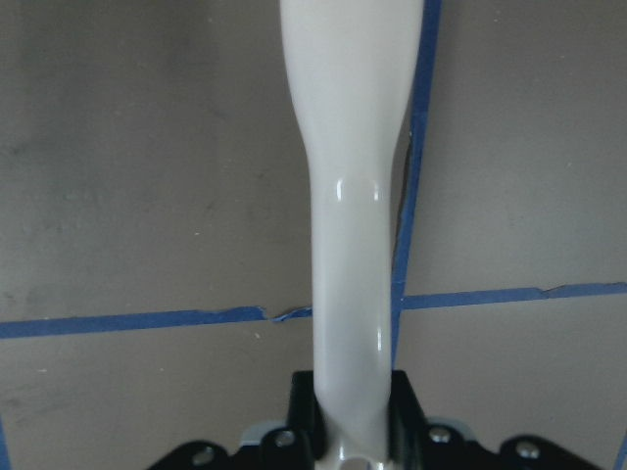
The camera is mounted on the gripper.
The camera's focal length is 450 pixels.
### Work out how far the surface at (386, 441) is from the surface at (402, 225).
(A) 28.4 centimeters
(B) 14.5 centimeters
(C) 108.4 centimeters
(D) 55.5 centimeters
B

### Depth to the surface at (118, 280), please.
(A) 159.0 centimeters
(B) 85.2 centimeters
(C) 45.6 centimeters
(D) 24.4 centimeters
D

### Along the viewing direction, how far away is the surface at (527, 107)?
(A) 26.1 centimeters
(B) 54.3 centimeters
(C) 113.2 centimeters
A

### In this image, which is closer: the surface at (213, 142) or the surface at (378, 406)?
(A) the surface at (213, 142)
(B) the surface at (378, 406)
B

